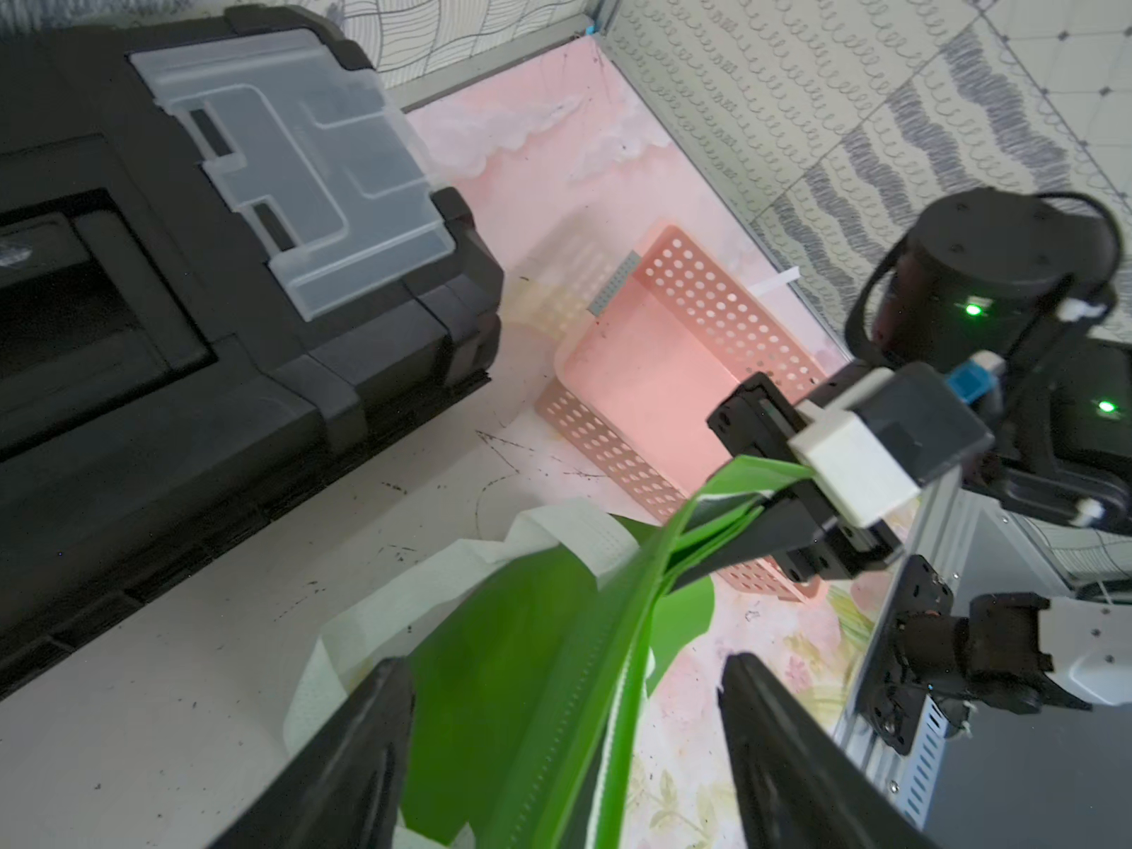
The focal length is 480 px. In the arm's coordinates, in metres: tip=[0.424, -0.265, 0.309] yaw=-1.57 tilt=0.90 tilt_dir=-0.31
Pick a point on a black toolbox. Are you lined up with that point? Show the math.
Black toolbox: at (117, 366)
Spot straight below the gripper: (425, 632)
Gap right in the picture ≈ -0.135 m
Gap up in the picture ≈ 0.090 m
Picture right, in the arm's axes = (cos(yaw), sin(yaw)) = (cos(-1.57), sin(-1.57)) = (0.001, -1.000)
Picture up, in the arm's axes = (-sin(yaw), cos(yaw)) = (1.000, 0.001)
Move = gap right × picture right + gap up × picture up = -0.135 × (0.001, -1.000) + 0.090 × (1.000, 0.001) = (0.090, 0.135) m
Goal = tip + move = (0.424, -0.265) + (0.090, 0.135) = (0.514, -0.130) m
Distance to move = √(0.090² + 0.135²) = 0.162 m
Lined up (within 0.02 m)? 0.162 ≥ 0.02, so no
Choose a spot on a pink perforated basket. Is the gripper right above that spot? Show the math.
Pink perforated basket: at (638, 366)
Spot straight below the gripper: (425, 632)
Gap right in the picture ≈ 0.187 m
Gap up in the picture ≈ 0.234 m
Picture right, in the arm's axes = (cos(yaw), sin(yaw)) = (cos(-1.57), sin(-1.57)) = (0.001, -1.000)
Picture up, in the arm's axes = (-sin(yaw), cos(yaw)) = (1.000, 0.001)
Move = gap right × picture right + gap up × picture up = 0.187 × (0.001, -1.000) + 0.234 × (1.000, 0.001) = (0.234, -0.187) m
Goal = tip + move = (0.424, -0.265) + (0.234, -0.187) = (0.658, -0.452) m
Distance to move = √(0.234² + (-0.187)²) = 0.300 m
Lined up (within 0.02 m)? 0.300 ≥ 0.02, so no
